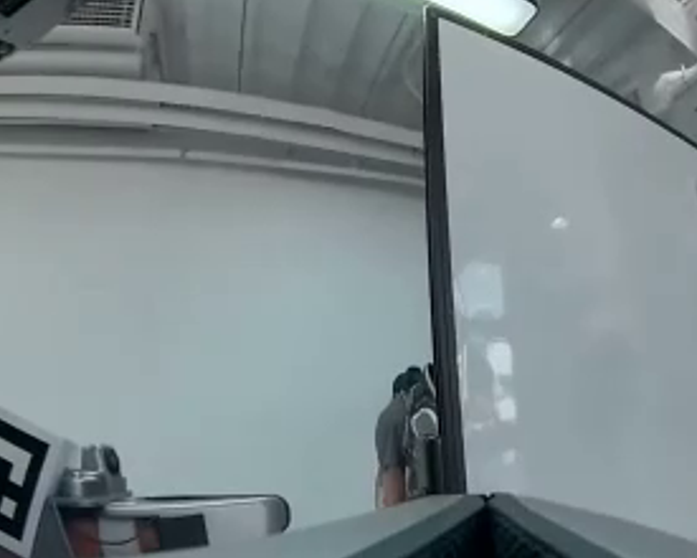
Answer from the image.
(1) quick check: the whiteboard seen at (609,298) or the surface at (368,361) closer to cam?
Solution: whiteboard seen at (609,298)
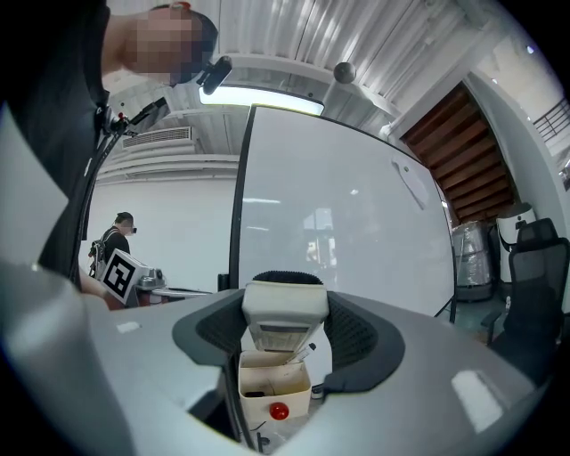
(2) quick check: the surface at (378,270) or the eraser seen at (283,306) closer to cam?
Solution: eraser seen at (283,306)
